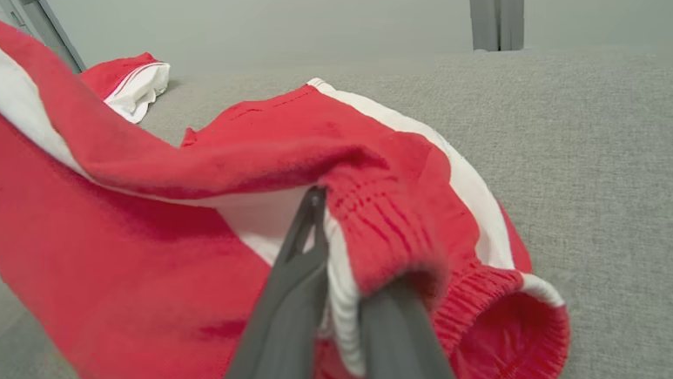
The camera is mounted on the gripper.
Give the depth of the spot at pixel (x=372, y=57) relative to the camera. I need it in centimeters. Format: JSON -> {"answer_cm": 75.5}
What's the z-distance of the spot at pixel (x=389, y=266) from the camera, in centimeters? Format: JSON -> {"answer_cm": 7.4}
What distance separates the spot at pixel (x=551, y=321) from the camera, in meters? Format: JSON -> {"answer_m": 0.156}
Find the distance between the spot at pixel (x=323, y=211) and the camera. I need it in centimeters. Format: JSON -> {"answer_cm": 9.1}
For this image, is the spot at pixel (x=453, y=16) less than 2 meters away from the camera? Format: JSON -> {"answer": true}
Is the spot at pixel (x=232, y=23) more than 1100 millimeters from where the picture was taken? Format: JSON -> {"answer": false}
